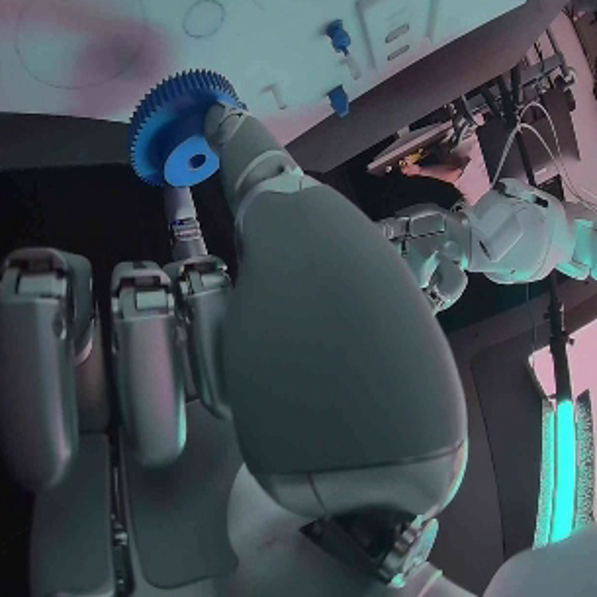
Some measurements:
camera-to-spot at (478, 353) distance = 2.137 m.
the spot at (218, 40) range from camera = 0.116 m.
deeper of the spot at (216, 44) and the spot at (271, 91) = The spot at (271, 91).
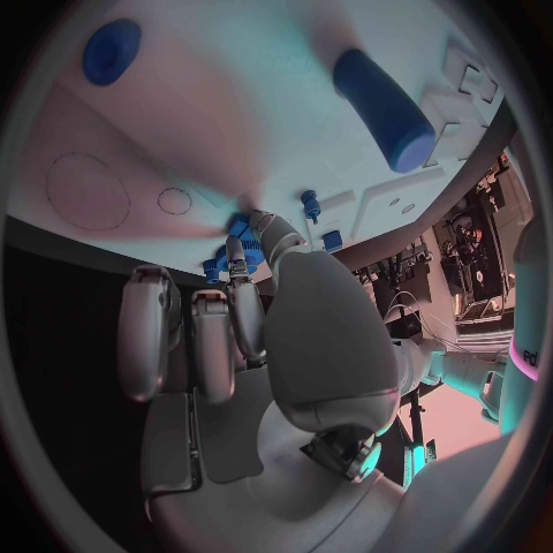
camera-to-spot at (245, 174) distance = 0.076 m.
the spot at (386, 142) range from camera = 0.029 m.
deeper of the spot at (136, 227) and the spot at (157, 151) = The spot at (136, 227).
